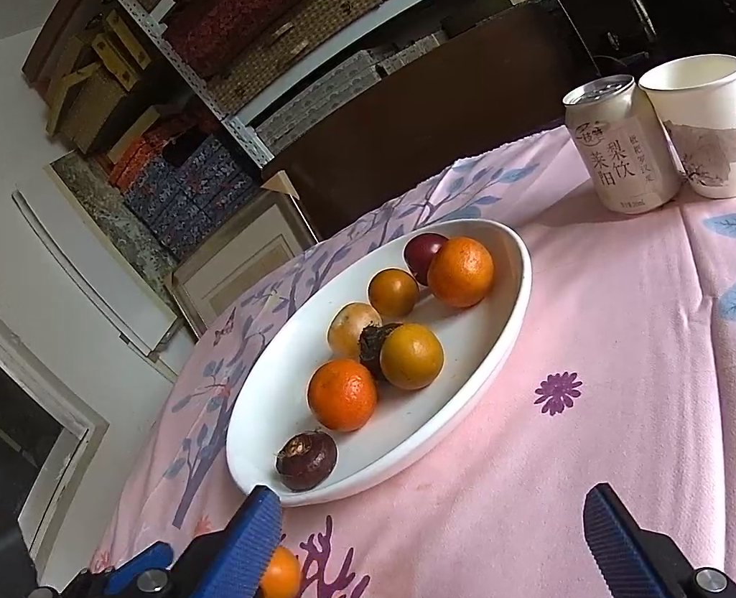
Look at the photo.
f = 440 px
Estimate depth: the surface at x=481, y=586. Answer in m. Answer: approximately 0.150 m
Is the surface at x=644, y=141 more in the foreground than the surface at x=223, y=36? Return a boolean. Answer: true
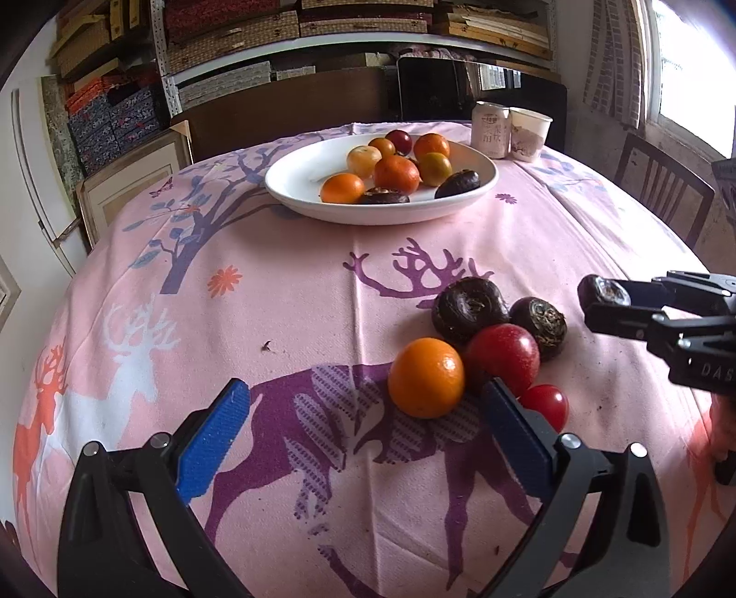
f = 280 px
Estimate depth: the surface at x=456, y=330. Answer in m. Answer: approximately 0.148 m
Is the surface at x=483, y=259 more in the foreground than the surface at x=159, y=402? Return a boolean. Answer: false
